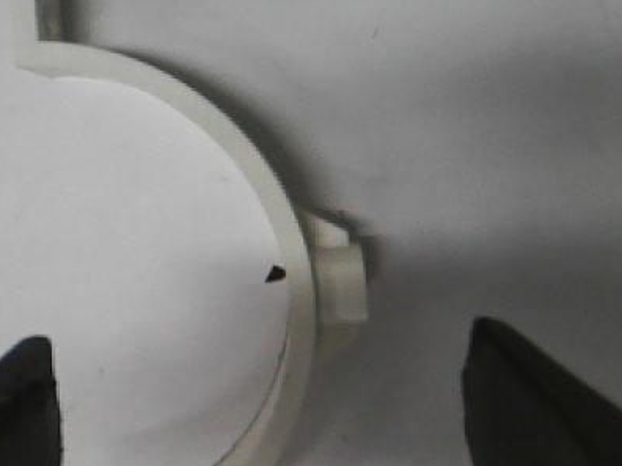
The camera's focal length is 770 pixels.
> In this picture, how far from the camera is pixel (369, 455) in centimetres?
19.5 cm
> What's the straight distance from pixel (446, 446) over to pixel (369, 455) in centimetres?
1.9 cm
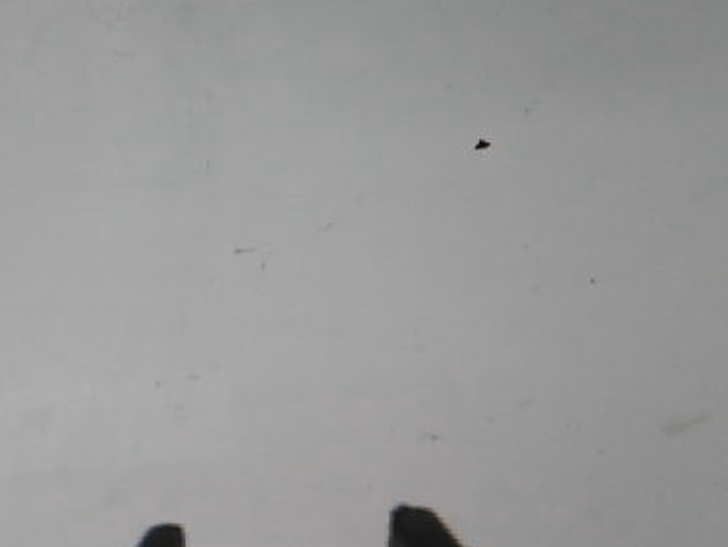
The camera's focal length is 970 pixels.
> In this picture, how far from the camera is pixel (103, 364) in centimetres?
33.1 cm
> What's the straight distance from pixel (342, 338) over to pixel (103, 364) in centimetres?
8.4 cm
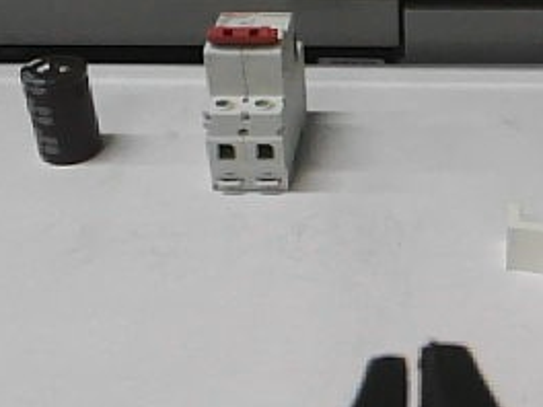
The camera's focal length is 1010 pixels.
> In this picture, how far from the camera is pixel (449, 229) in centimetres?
43.9 cm
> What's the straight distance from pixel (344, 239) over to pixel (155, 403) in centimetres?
11.5 cm
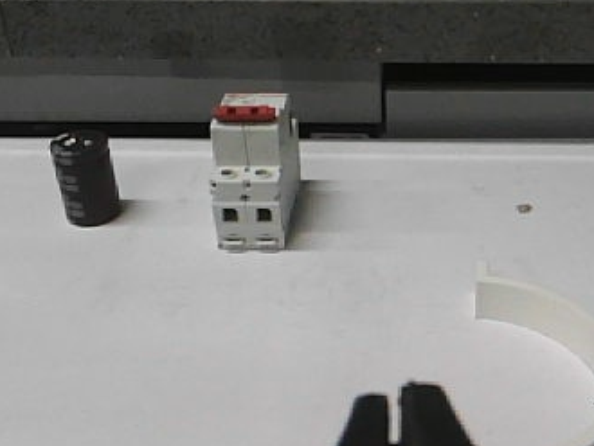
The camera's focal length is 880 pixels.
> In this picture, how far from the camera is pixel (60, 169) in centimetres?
49.2 cm
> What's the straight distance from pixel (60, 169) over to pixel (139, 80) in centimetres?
11.1 cm
